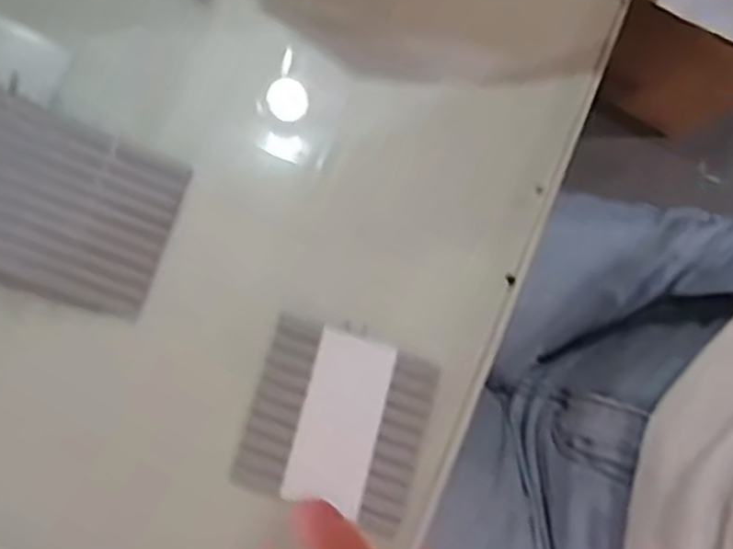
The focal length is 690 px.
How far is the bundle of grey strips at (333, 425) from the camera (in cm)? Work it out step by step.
Edges: (340, 329), (288, 501)
Actual size ≈ 8.2 cm
Apparent size = √((340 − 288)² + (501 − 329)²) = 180 px
Depth = focal length × actual size ÷ apparent size = 690 × 8.2 ÷ 180 = 31.4 cm
